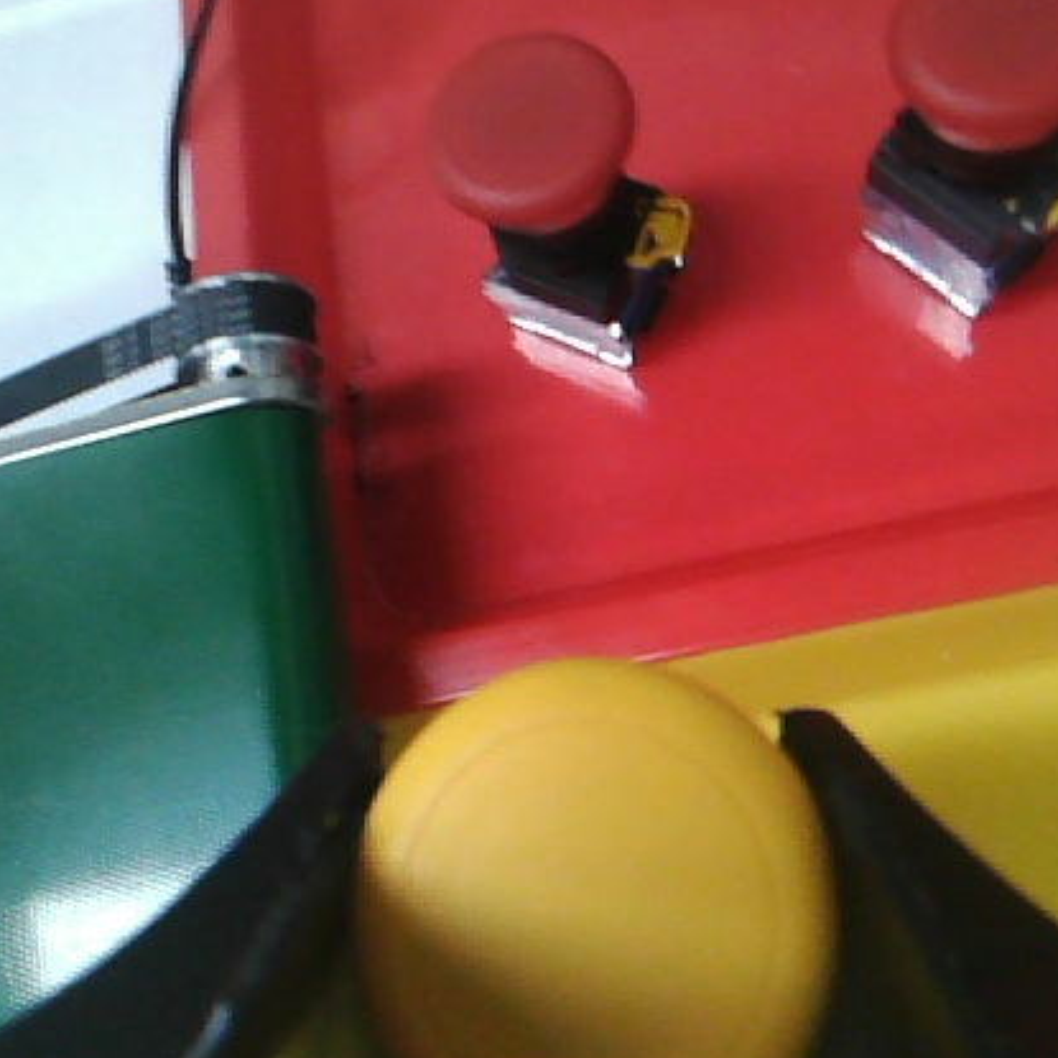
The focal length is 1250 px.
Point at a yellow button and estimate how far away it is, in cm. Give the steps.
Location: (600, 896)
Edges: (360, 885), (832, 885)
Apparent size = 832 − 360 = 472 px
True size ≈ 3.4 cm
Depth = focal length × true size ÷ apparent size = 1250 × 3.4 ÷ 472 = 9.0 cm
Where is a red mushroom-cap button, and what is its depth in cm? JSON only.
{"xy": [1008, 29], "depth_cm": 20.9}
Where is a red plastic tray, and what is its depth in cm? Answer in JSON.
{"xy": [822, 460], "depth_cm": 26.8}
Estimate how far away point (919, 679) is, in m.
0.25
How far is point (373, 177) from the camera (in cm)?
31.0
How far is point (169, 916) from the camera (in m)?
0.08
